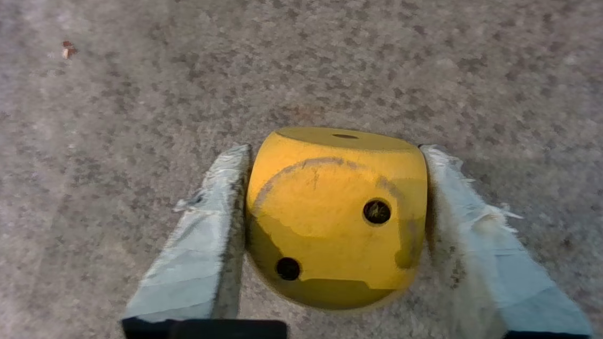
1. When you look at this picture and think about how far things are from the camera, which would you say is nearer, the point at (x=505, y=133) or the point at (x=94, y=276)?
the point at (x=505, y=133)
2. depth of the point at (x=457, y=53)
approximately 121 mm
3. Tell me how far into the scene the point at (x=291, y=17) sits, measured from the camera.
approximately 129 mm
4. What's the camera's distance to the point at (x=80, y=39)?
approximately 147 mm
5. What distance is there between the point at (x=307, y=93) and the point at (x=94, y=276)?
approximately 144 mm
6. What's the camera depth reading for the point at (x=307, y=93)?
approximately 134 mm
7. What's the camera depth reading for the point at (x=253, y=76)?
approximately 137 mm
